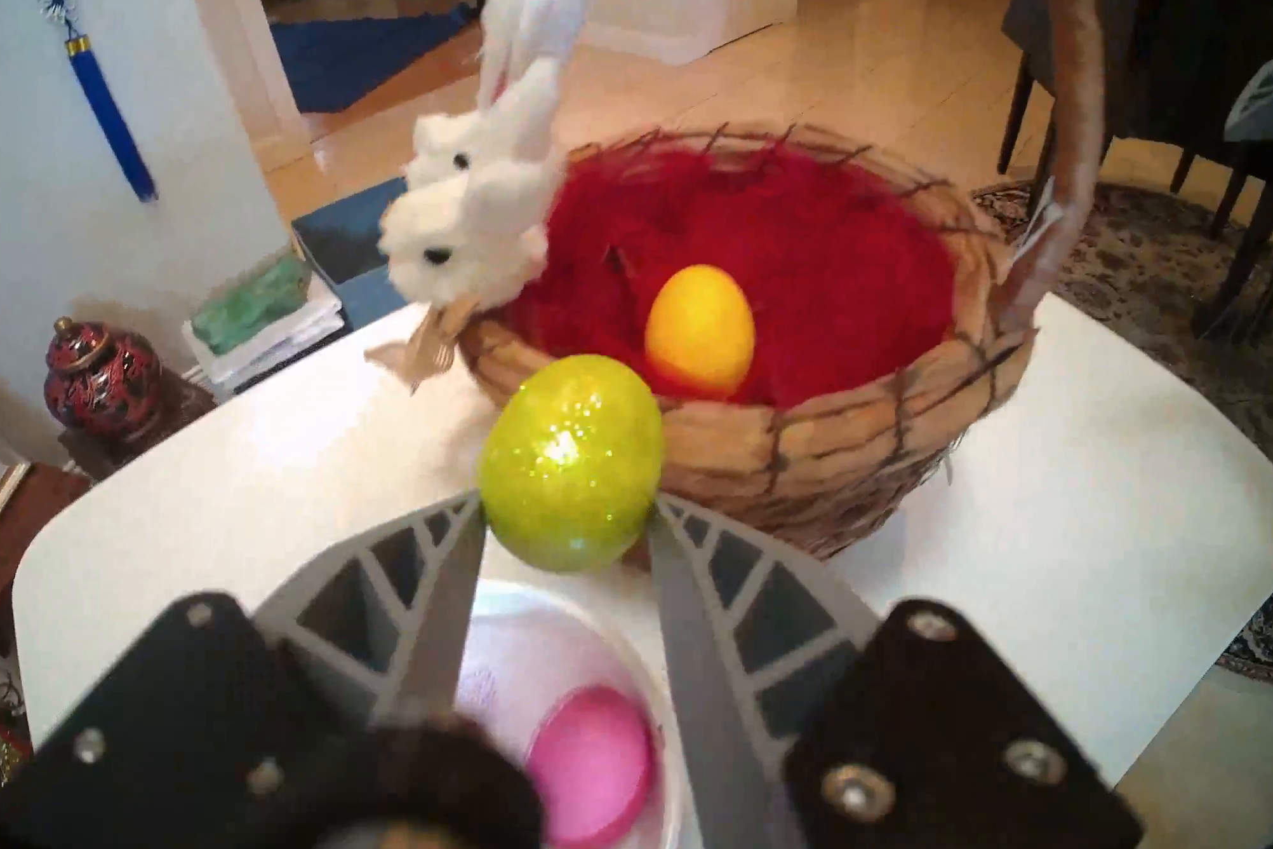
What's the actual width across the glittery yellow-green egg? 3.5 cm.
Compute the depth of the glittery yellow-green egg in camera coordinates. 11.5 cm.
